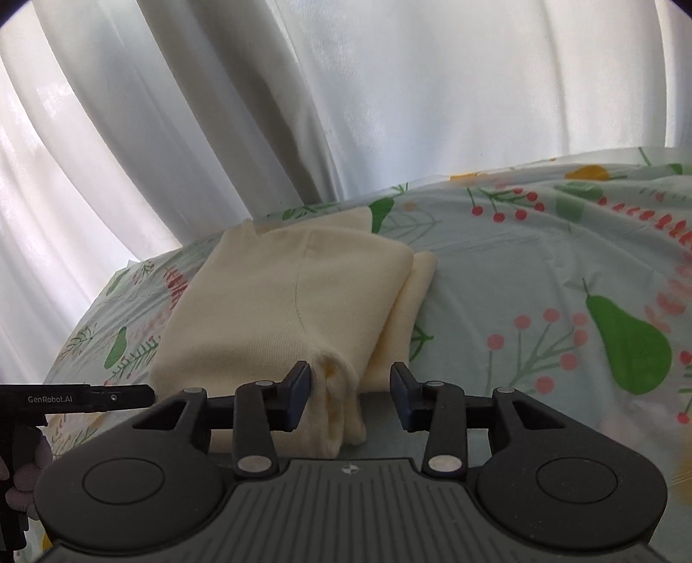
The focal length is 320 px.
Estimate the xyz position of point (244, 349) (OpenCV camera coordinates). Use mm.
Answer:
(-65, 33, 188)

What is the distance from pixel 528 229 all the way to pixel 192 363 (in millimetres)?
291

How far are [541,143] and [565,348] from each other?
0.316 m

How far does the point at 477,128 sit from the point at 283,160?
0.891 feet

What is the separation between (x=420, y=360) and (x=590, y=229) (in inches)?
7.54

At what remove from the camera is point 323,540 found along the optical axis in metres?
0.039

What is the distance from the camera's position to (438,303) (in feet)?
0.783

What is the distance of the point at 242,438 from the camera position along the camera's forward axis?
2.55 inches

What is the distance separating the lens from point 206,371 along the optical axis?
0.624ft

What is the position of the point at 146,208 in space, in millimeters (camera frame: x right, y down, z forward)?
(-408, -173, 537)

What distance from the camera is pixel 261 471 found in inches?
2.14

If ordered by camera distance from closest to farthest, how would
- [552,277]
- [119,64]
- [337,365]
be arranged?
[337,365] → [552,277] → [119,64]

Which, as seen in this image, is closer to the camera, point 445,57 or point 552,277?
point 552,277

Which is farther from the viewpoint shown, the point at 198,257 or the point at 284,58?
the point at 198,257

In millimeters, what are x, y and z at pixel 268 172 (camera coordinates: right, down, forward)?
(-121, -179, 441)

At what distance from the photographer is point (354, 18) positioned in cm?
27.0

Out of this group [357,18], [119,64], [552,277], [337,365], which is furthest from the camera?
[119,64]

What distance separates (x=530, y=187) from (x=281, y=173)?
33.6 cm

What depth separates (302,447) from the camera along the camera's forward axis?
0.512ft

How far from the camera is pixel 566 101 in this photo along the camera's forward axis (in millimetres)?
286

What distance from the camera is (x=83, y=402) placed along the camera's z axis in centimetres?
20.6

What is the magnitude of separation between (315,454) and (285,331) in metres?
0.081

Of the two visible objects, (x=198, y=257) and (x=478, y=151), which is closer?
(x=478, y=151)
